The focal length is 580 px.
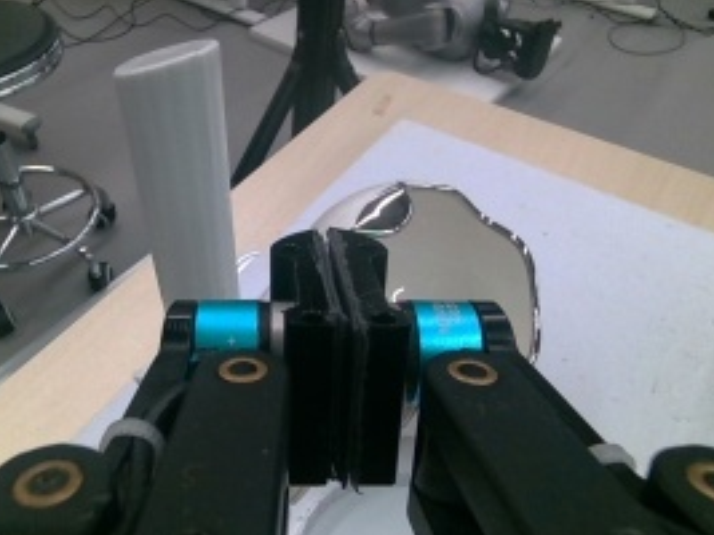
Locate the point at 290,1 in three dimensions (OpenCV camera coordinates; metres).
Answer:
(-0.259, -1.010, 2.197)

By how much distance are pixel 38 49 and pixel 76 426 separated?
771 millimetres

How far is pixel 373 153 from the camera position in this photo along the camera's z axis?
1.729 feet

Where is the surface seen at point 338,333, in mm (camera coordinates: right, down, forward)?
(-3, 10, 87)

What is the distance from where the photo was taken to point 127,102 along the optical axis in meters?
0.10

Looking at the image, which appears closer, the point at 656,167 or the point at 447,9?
the point at 656,167

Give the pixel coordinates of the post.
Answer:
(177,167)

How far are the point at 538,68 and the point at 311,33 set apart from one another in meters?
0.87

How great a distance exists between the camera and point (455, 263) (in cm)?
33.9

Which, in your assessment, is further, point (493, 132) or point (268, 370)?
point (493, 132)

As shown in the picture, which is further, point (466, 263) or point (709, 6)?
point (709, 6)

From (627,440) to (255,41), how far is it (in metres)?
1.93

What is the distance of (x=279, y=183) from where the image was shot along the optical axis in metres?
0.51

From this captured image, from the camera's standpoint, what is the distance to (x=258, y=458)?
0.195 ft

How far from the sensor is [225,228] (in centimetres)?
12.8

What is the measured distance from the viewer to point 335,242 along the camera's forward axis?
0.12 metres

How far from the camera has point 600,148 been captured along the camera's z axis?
1.983 ft

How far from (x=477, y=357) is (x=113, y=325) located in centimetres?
34.9
